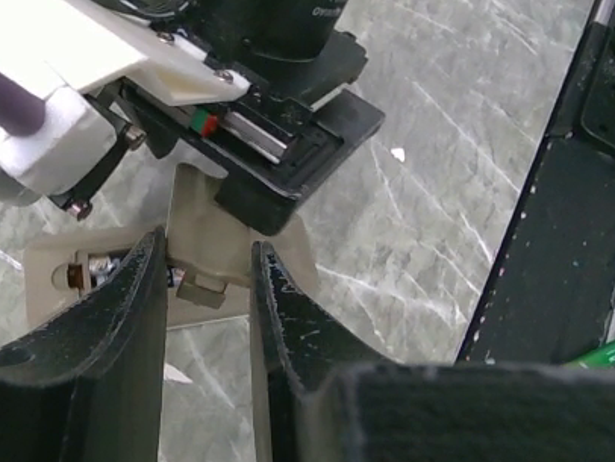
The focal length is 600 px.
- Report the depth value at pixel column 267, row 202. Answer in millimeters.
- Roughly 160 millimeters.
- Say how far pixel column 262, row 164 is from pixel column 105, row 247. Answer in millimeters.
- Best guess: 142 millimeters.
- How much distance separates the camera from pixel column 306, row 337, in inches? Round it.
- Around 3 inches.
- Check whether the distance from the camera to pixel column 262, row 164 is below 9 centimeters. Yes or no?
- no
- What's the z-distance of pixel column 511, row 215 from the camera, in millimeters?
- Approximately 350 millimeters.
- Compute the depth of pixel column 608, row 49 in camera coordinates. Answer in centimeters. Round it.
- Somewhere near 42 centimeters.
